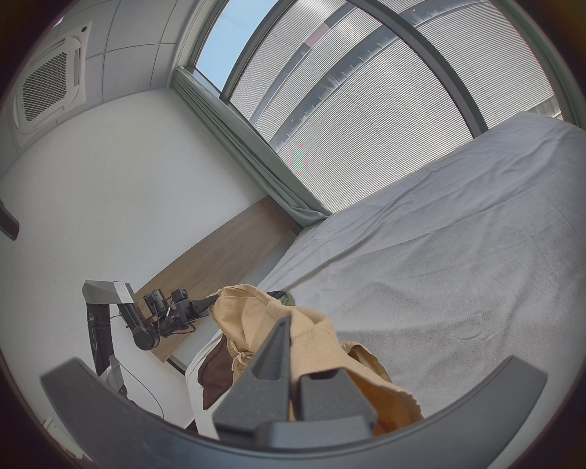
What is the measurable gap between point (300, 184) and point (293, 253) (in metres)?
0.581

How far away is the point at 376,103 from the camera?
770 mm

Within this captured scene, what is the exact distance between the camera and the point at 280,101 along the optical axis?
3.443 feet

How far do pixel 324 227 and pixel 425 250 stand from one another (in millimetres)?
829

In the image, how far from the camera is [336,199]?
4.173ft

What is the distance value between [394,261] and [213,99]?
73.89 inches

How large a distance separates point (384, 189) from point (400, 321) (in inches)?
35.84

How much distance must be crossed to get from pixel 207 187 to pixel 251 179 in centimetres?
46.2

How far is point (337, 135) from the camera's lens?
100.9 centimetres

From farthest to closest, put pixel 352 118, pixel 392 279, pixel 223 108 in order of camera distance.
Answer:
pixel 223 108 > pixel 352 118 > pixel 392 279

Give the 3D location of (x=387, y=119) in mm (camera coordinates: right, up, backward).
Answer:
(620, 748, -792)

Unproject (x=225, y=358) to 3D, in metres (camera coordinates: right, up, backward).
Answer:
(-0.232, -0.429, -0.434)

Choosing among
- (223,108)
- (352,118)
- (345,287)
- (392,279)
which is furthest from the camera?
(223,108)

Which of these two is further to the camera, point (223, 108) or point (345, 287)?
point (223, 108)

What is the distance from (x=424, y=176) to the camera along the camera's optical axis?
2.074ft

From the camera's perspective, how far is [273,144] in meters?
1.282

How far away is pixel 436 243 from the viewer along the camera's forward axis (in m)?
0.309

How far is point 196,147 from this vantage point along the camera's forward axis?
4.076 feet

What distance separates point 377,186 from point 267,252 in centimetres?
98.7

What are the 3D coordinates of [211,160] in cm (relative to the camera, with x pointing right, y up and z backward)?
(-76.9, 69.9, -130.5)

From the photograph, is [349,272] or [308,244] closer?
[349,272]

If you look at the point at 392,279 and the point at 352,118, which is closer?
the point at 392,279

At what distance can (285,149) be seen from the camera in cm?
125.5
